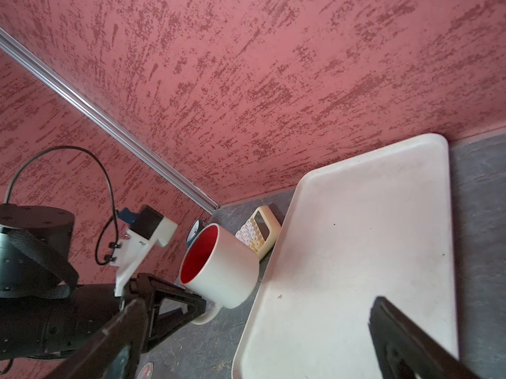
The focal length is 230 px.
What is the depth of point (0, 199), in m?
0.575
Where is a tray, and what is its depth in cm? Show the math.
Pixel: (366, 242)
Endpoints: (266, 269), (453, 260)
Apparent span = sqrt((453 - 266)^2 + (269 - 260)^2) = 187 px
Actual span: about 26.8 cm
Depth = focal length * actual span / apparent span = 230 * 26.8 / 187 = 33.0 cm
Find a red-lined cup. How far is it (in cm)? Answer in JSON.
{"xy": [219, 269], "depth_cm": 28.6}
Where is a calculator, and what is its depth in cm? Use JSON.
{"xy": [257, 233], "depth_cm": 49.9}
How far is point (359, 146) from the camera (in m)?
0.410
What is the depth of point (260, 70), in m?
0.375
